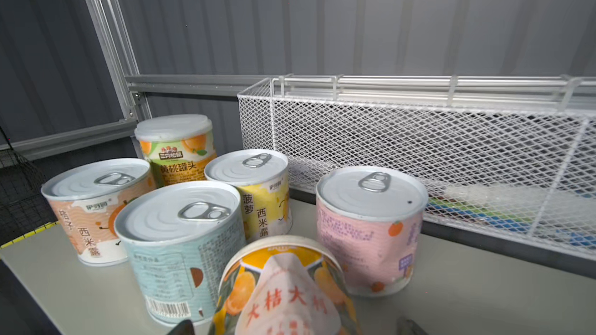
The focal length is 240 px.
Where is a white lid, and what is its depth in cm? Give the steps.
Location: (371, 193)
Edge pixels: (316, 189), (427, 198)
Apparent size = √((427 - 316)² + (198 - 189)²) = 111 px
True size ≈ 7.3 cm
Depth = focal length × true size / apparent size = 240 × 7.3 / 111 = 15.8 cm
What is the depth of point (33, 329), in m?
0.520
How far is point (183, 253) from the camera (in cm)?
13.1
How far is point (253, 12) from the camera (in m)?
0.375
